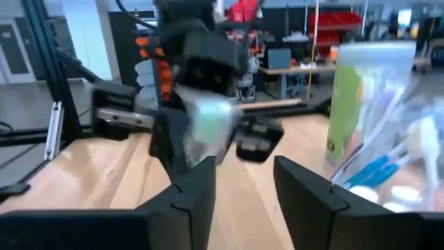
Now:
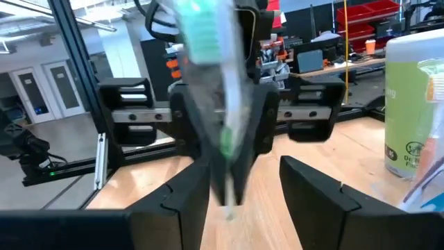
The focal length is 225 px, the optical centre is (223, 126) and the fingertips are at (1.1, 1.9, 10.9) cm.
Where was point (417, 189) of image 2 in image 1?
[340, 170]
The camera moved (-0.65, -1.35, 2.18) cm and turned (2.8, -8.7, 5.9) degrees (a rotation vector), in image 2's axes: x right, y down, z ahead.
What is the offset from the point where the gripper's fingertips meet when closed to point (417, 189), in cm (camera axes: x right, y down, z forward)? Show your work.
Match in image 1: (340, 170)
Lens distortion: small
Corrected for the turn = (340, 170) rotated by (-2.8, 8.7, -5.9) degrees = (394, 171)
Disparity in x = 394 − 417 = -23 px
Pixels from centre = 394 − 223 = 171 px
Depth = (focal length × move right − pixels from centre × move ahead) ÷ disparity = (225 × (-0.65) − 171 × 2.18) ÷ (-23) = (-146.25 − 372.78) ÷ (-23) = -519.03 ÷ (-23) = 22.6 cm
Right of the camera ≈ 19.8 cm
Down from the camera ≈ 6.5 cm
Offset = (right, down, depth) − fingertips = (19.8, 6.5, 22.6) − (1.1, 1.9, 10.9) = (18.7, 4.6, 11.7) cm
Between the fingers? no
